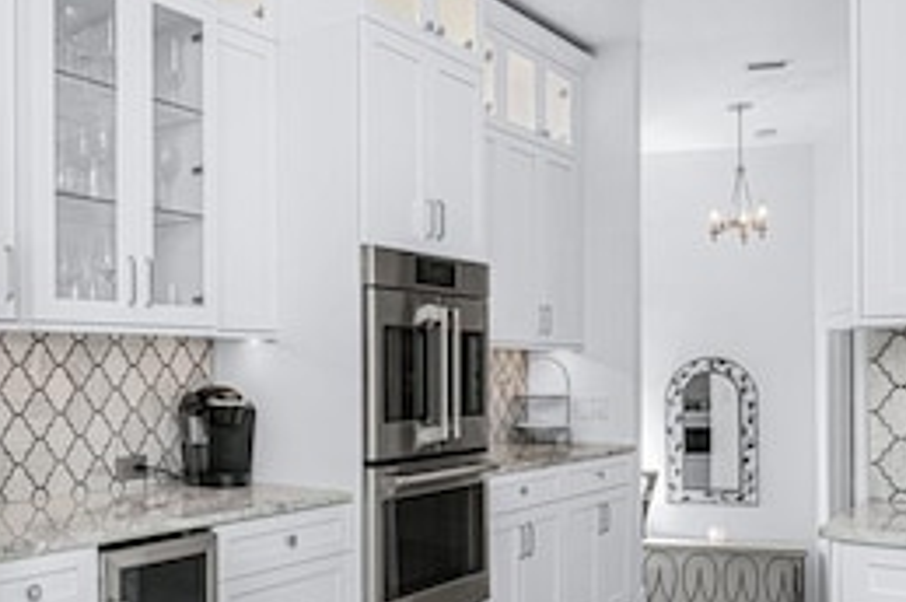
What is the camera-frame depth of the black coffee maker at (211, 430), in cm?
349.0
